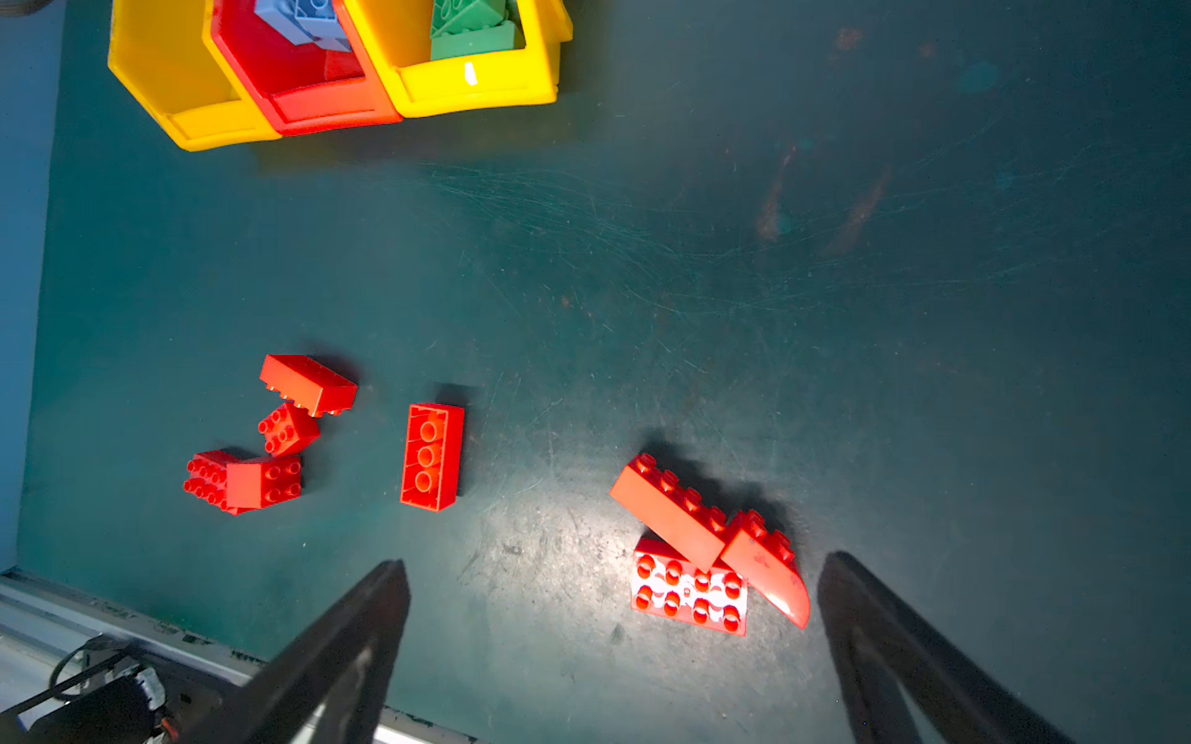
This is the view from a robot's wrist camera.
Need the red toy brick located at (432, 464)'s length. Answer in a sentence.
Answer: The object referred to as the red toy brick located at (432, 464) is roughly 6.8 cm long.
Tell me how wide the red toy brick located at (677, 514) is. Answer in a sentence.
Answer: Side to side, the width of the red toy brick located at (677, 514) is about 3.1 cm.
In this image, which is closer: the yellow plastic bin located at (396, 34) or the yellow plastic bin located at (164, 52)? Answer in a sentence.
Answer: Of the yellow plastic bin located at (396, 34) and the yellow plastic bin located at (164, 52), the lower depth value goes to the yellow plastic bin located at (396, 34).
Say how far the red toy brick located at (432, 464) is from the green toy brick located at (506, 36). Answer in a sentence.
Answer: The distance of the red toy brick located at (432, 464) from the green toy brick located at (506, 36) is about 26.7 cm.
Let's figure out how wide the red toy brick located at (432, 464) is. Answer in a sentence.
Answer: A grasp on the red toy brick located at (432, 464) requires a jaw opening of about 3.7 cm.
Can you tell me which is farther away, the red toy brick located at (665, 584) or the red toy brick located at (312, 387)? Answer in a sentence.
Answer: Out of the red toy brick located at (665, 584) and the red toy brick located at (312, 387), the one further from the camera is the red toy brick located at (312, 387).
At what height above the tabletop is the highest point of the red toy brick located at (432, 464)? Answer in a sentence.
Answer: Measured up from the tabletop, the highest point of the red toy brick located at (432, 464) is at 2.3 cm.
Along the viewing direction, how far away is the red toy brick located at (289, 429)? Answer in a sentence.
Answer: The scene depth at the red toy brick located at (289, 429) is 32.5 cm.
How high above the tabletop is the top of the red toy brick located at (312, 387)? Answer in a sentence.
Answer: The top of the red toy brick located at (312, 387) is 3.1 cm above the tabletop.
